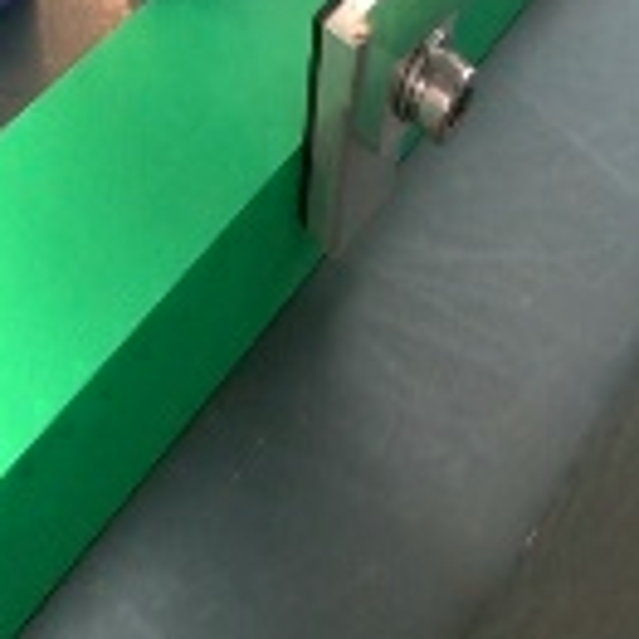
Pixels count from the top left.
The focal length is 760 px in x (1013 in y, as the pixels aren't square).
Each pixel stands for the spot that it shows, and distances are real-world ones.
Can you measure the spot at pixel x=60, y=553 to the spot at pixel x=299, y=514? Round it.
approx. 4 cm

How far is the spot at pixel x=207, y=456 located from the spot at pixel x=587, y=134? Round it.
approx. 11 cm

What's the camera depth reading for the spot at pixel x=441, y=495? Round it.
approx. 14 cm

